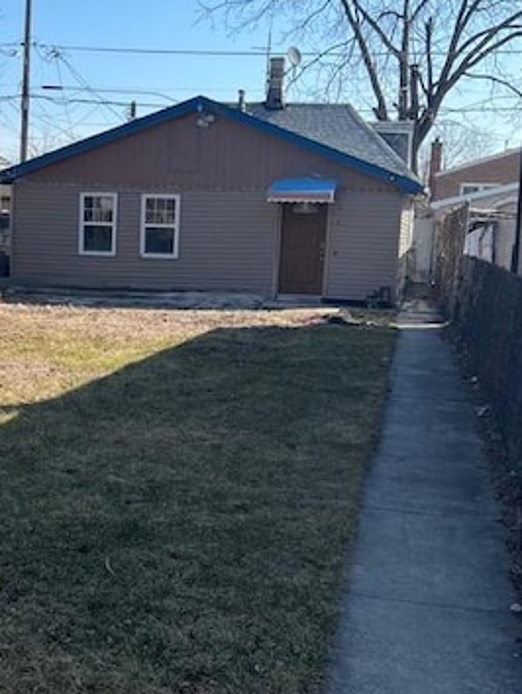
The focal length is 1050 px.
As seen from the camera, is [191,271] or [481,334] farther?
[191,271]

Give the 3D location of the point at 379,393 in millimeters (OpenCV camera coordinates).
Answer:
(1289, 522, 11867)

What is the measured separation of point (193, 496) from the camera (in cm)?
674

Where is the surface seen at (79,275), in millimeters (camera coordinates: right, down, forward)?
(-4578, -1799, 26174)

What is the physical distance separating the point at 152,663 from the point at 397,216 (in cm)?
2147

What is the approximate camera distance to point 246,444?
8556 millimetres

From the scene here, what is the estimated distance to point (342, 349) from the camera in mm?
15619

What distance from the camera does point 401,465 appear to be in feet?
27.6

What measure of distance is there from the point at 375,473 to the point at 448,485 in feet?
1.80

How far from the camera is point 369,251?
2501 centimetres

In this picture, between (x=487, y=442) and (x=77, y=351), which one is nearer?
(x=487, y=442)

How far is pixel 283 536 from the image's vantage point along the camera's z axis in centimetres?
610

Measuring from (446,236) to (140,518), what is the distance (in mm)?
21225

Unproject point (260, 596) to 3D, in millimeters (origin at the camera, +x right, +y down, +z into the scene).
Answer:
(-8, 1214, 5058)

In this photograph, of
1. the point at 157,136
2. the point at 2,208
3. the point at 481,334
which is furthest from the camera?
the point at 2,208

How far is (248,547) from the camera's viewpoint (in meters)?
5.80

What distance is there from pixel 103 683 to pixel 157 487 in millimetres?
3028

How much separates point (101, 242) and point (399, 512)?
20.1 meters

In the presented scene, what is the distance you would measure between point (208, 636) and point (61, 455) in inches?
135

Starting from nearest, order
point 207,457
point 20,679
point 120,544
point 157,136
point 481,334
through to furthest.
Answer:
point 20,679 → point 120,544 → point 207,457 → point 481,334 → point 157,136

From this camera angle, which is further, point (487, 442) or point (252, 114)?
point (252, 114)

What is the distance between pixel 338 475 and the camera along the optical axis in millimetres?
7725

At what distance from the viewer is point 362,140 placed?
27.8 metres
